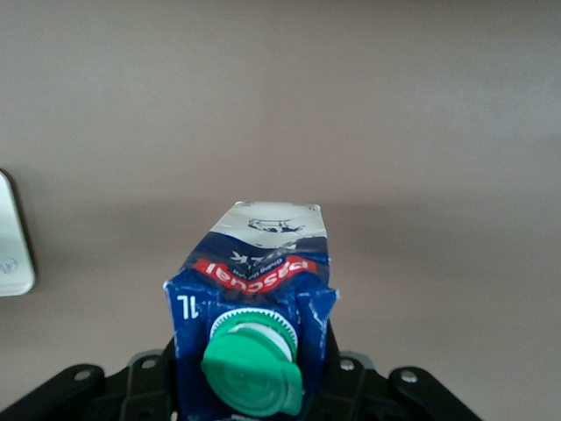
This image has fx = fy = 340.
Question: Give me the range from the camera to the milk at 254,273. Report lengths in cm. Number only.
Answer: 12.4

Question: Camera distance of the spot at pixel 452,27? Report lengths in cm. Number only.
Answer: 48.4

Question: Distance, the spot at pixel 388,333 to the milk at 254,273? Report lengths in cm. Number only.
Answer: 55.2

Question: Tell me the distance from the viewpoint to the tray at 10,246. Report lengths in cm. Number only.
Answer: 55.6

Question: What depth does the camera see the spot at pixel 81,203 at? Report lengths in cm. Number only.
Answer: 54.6

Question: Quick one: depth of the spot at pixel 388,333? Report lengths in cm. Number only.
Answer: 60.1

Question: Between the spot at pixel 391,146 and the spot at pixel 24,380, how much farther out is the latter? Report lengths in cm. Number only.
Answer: 10.2

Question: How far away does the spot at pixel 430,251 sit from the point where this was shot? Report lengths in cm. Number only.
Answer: 56.4

